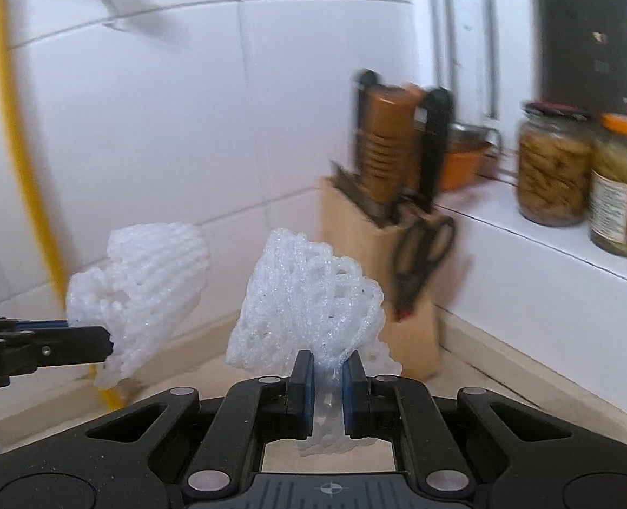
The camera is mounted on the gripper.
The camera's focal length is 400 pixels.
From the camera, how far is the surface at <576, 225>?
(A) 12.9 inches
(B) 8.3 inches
A
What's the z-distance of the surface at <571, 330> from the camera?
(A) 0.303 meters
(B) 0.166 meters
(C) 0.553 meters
A
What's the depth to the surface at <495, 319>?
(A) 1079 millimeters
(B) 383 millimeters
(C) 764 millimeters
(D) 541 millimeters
B
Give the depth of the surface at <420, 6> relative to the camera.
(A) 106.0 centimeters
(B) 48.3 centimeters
B
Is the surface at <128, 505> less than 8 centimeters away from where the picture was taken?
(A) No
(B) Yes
B
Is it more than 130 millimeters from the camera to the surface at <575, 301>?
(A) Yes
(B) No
A
